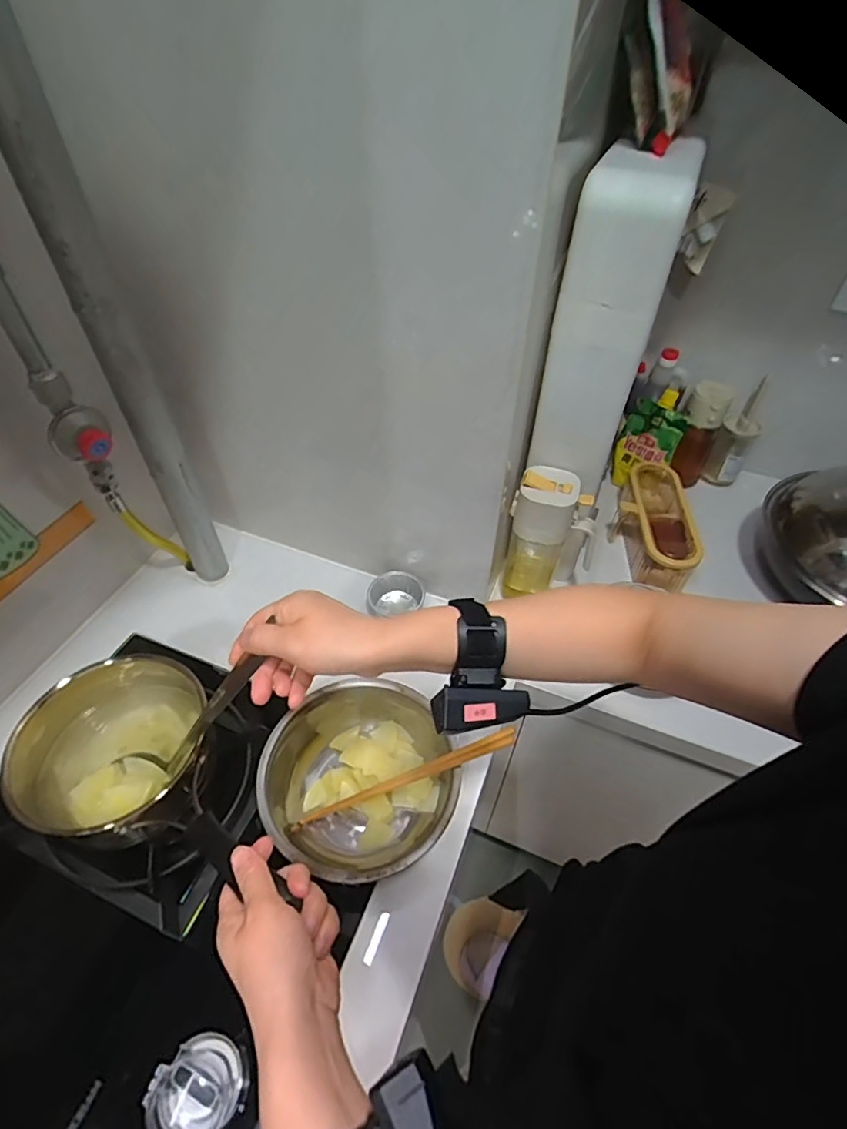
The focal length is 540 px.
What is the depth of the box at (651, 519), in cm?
86.7
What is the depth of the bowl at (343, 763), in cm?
58.9
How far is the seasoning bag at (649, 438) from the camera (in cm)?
94.1
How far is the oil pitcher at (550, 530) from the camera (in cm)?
74.2
